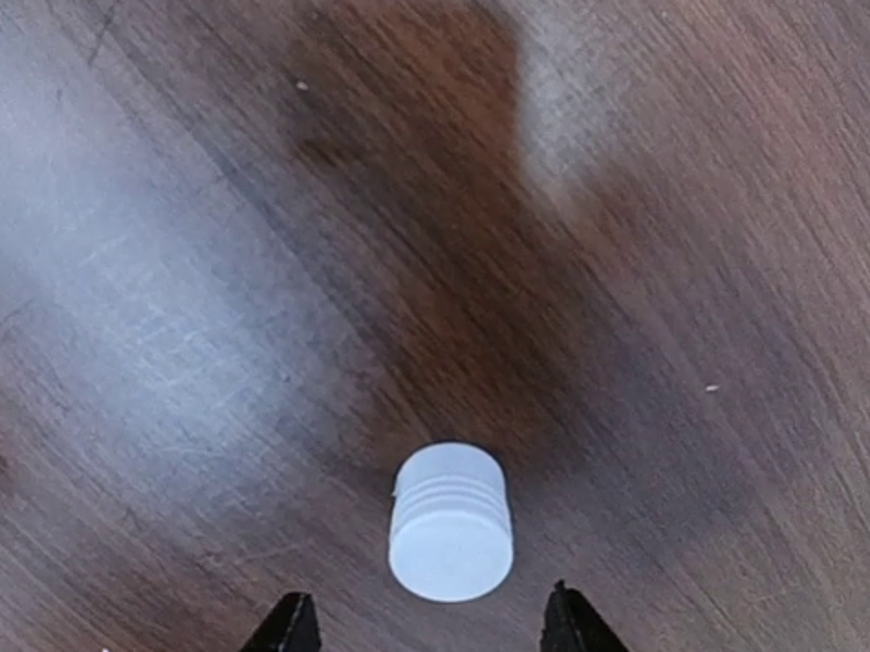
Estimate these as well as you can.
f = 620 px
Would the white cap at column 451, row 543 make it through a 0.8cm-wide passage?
No
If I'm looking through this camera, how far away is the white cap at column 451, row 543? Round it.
~4in
